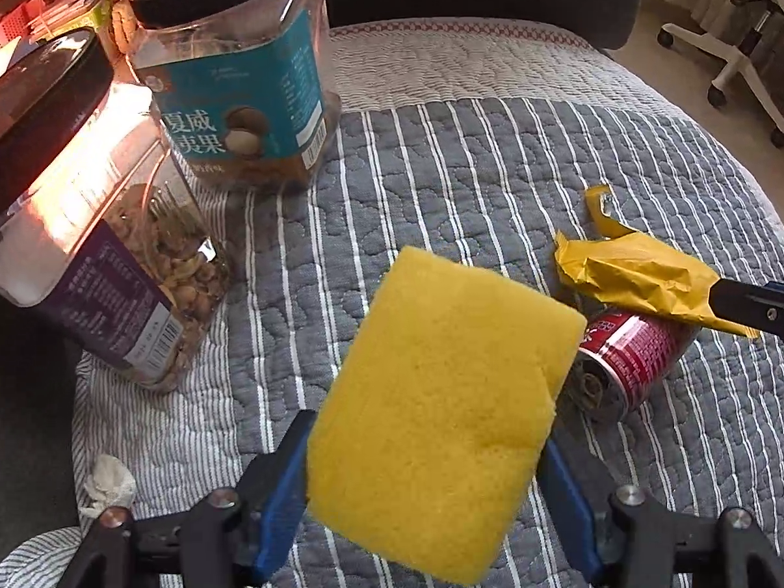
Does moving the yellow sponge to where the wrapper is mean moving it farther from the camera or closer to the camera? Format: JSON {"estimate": "farther"}
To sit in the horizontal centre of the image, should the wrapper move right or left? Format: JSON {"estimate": "left"}
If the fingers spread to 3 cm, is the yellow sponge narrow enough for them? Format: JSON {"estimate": false}
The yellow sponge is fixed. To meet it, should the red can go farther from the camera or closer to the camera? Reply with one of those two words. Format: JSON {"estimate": "closer"}
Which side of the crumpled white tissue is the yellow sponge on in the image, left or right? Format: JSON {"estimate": "right"}
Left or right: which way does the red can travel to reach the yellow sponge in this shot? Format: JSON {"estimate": "left"}
